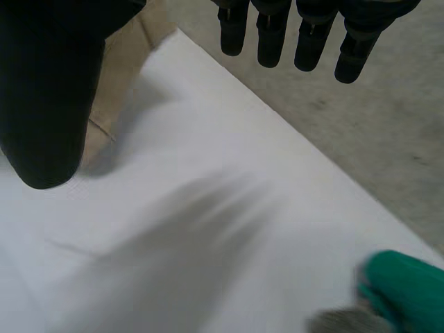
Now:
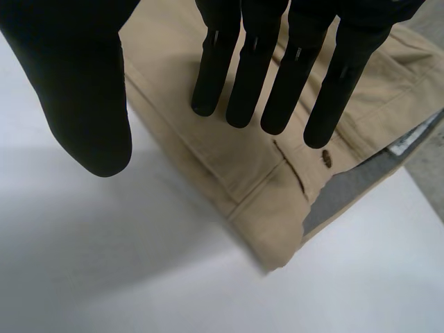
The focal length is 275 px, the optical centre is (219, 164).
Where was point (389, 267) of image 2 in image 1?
[286, 230]
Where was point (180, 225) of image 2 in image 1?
[79, 274]
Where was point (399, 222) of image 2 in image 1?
[297, 187]
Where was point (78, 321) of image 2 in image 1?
out of view
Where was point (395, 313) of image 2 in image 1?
[293, 264]
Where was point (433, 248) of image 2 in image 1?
[331, 195]
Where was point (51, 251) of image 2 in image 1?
out of view
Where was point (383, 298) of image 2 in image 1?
[282, 257]
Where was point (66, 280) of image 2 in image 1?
out of view
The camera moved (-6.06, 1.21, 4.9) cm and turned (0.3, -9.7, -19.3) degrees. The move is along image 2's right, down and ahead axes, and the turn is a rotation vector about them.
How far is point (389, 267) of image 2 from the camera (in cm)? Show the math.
Match in image 1: (286, 230)
Lens distortion: small
With the camera's turn undone = (286, 230) rotated by (-0.3, 9.7, 19.3) degrees = (309, 262)
Disparity in x = 309 − 389 = -80 px
Pixels from centre = 309 − 219 = 90 px
Depth = (focal length × move right − pixels from centre × move ahead) / disparity = (275 × (-6.06) − 90 × 4.9) / (-80) = (-1666.5 − 441) / (-80) = -2107.5 / (-80) = 26.3 cm
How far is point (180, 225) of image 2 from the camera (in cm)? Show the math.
Match in image 1: (79, 274)
Lens distortion: small
With the camera's turn undone = (79, 274) rotated by (-0.3, 9.7, 19.3) degrees = (107, 226)
Disparity in x = 107 − 180 = -73 px
Pixels from centre = 107 − 219 = -112 px
Depth = (focal length × move right − pixels from centre × move ahead) / disparity = (275 × (-6.06) − (-112) × 4.9) / (-73) = (-1666.5 − (-548.8)) / (-73) = -1117.7 / (-73) = 15.3 cm
